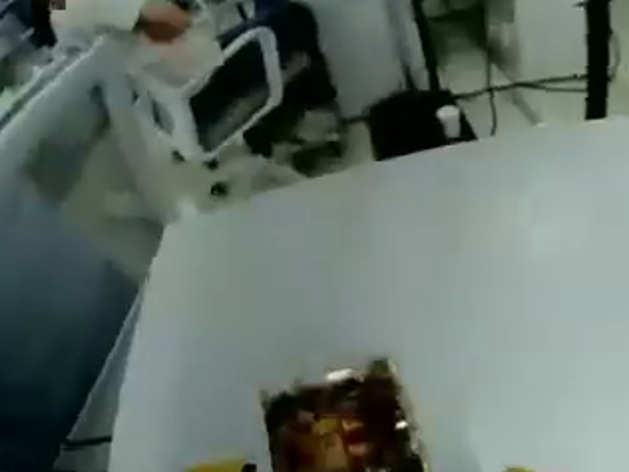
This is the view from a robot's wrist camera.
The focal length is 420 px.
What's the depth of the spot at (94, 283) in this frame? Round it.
16 in.
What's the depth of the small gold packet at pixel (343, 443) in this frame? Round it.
6 in.
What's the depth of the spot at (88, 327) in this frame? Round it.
16 in.
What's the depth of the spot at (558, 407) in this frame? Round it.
5 in.
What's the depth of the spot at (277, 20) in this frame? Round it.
49 in.
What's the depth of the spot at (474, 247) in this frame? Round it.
8 in.
